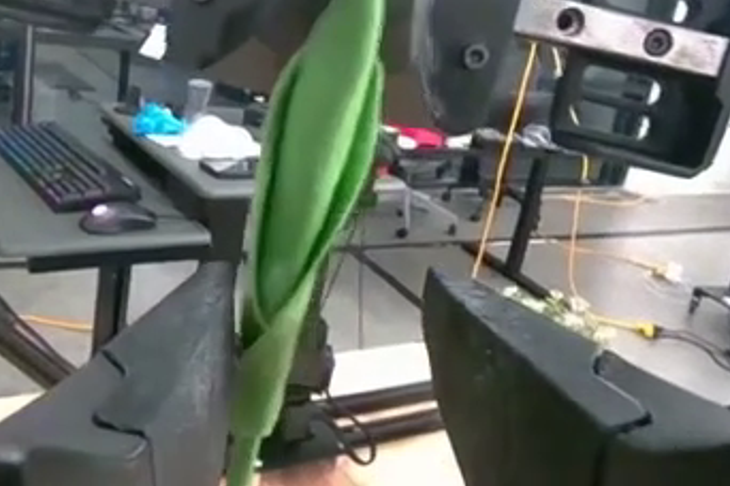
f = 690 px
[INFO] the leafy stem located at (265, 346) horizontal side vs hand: left
